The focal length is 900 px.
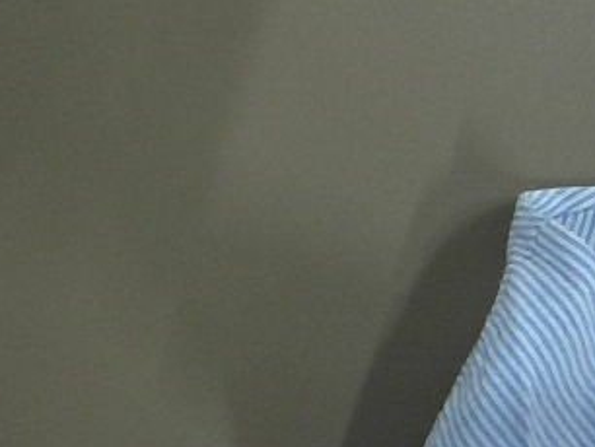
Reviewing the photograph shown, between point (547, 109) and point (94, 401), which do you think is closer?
point (94, 401)

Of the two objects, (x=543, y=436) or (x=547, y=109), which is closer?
(x=543, y=436)

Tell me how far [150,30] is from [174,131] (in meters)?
0.026

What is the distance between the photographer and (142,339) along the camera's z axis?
0.728ft

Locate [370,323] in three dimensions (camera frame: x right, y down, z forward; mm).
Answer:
(18, 25, 232)

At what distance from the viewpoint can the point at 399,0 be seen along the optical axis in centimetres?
23.3

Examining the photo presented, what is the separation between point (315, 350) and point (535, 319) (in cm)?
5.4

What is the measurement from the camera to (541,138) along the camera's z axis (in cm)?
24.0

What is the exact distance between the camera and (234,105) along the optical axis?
0.226 m

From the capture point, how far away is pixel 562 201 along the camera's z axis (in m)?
0.239

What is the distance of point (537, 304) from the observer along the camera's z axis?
0.210 metres

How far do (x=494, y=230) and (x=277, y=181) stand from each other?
5.9 cm

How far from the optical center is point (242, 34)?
226 millimetres

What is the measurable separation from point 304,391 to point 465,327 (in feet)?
0.147

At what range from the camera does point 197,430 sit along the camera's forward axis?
22.4 centimetres

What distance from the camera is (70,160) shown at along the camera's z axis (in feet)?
0.718

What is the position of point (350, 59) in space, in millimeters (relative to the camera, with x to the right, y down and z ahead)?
(14, -42, 231)

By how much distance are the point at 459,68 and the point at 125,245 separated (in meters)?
0.098

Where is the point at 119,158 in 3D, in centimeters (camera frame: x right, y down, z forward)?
(-4.4, -1.6, 22.1)

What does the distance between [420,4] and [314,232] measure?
0.066 m
